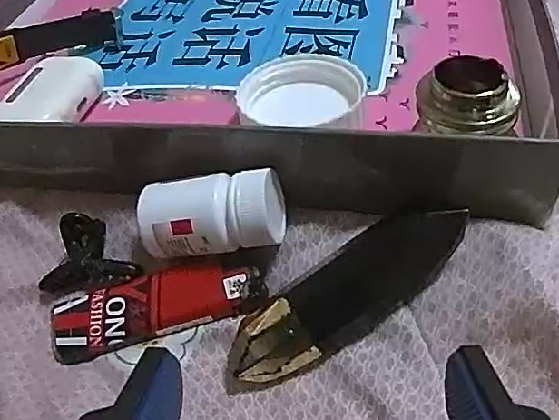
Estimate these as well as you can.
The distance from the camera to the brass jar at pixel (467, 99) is seventeen centimetres.
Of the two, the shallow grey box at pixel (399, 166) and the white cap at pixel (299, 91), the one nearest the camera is the shallow grey box.
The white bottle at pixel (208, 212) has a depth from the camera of eighteen centimetres.
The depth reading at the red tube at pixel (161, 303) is eighteen centimetres.
